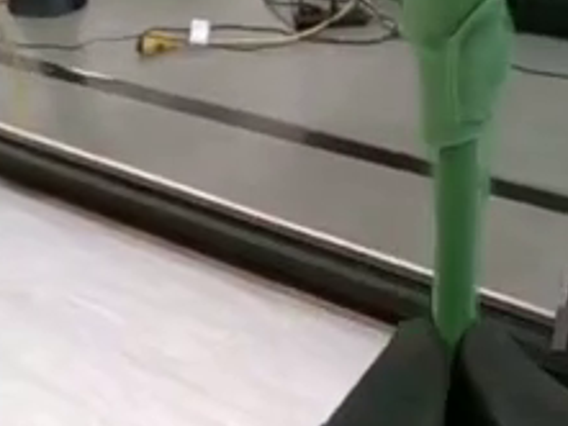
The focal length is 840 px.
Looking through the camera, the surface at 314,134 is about 2.24 m away.
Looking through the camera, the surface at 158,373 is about 0.36 m away.
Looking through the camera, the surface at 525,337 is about 0.35 m away.
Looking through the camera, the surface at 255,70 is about 2.60 m away.
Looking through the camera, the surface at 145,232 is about 0.45 m away.
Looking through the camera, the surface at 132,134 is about 2.33 m away.
